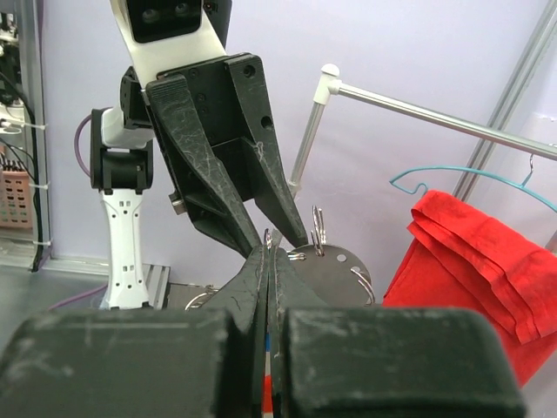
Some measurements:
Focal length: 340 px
Input: the depth at the spot at (500,87)?
Output: 0.802 m
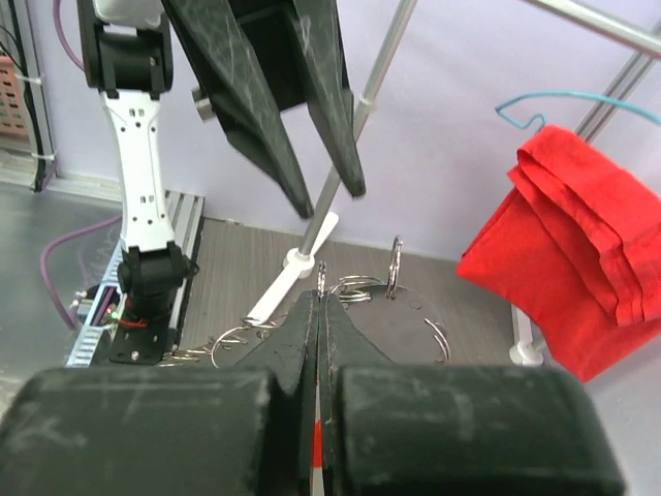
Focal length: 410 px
Input: the depth at the spot at (201,171)?
Output: 0.824 m
